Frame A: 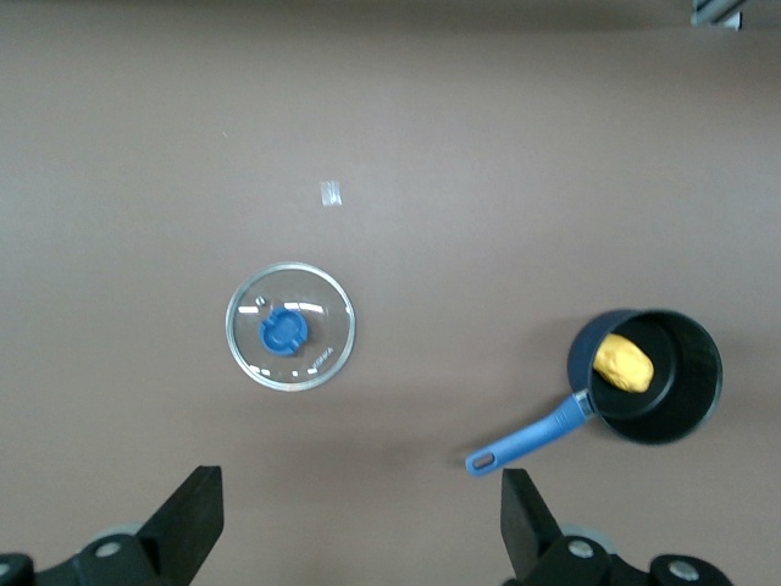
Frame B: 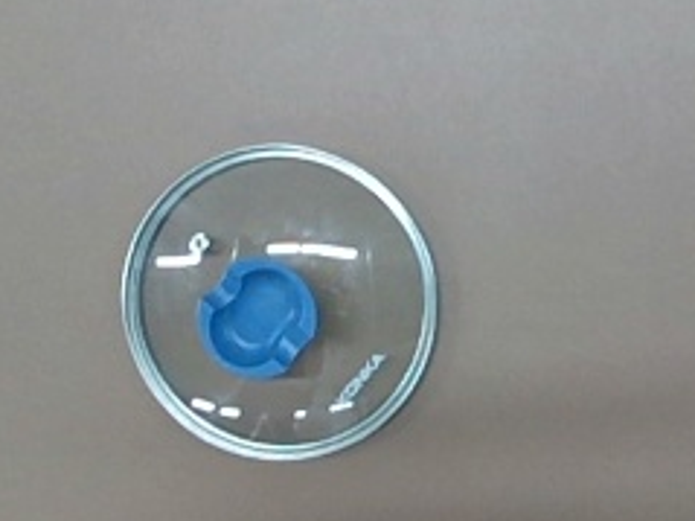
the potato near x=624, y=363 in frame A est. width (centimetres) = 8.2
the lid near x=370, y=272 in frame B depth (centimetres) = 60.9
